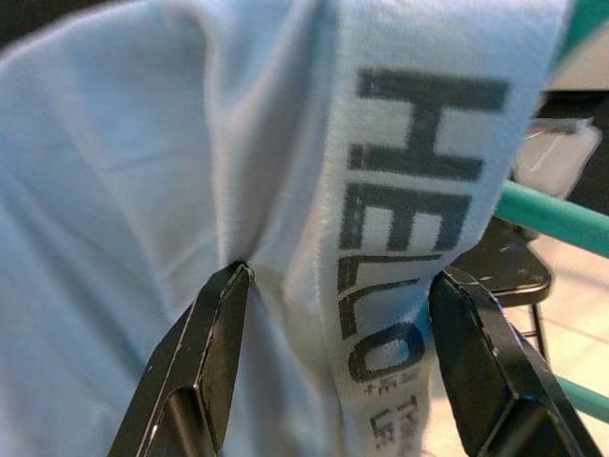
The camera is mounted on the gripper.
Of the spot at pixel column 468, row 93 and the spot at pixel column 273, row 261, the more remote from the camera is the spot at pixel column 273, row 261.
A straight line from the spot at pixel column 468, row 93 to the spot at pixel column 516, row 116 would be 0.4 inches long.
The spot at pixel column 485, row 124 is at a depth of 2.6 inches.
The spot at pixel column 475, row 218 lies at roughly 3.1 inches from the camera.
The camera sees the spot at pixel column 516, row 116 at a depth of 2.6 inches.
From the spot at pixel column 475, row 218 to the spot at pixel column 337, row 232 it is 1.1 inches.
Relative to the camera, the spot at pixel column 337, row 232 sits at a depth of 3.1 inches.
